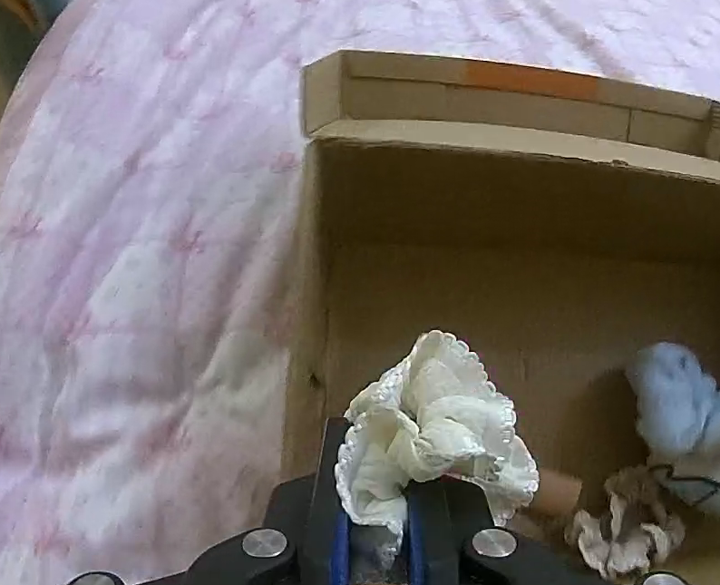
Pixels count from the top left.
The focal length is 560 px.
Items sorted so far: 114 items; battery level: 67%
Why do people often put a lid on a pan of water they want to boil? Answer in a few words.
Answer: To trap heat and boil faster
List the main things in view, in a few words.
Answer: Gripper, cream frilly fabric, open cardboard box, beige ruffled item, pale blue fluffy item, patterned bedding
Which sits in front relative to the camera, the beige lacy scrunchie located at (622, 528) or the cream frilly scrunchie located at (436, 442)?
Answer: The cream frilly scrunchie.
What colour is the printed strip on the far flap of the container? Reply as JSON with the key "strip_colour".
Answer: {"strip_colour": "orange"}
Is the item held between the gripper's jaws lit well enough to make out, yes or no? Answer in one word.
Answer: Yes
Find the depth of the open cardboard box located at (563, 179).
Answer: 22.0 centimeters.
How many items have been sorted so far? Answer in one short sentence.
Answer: So far, 114 items have been sorted.
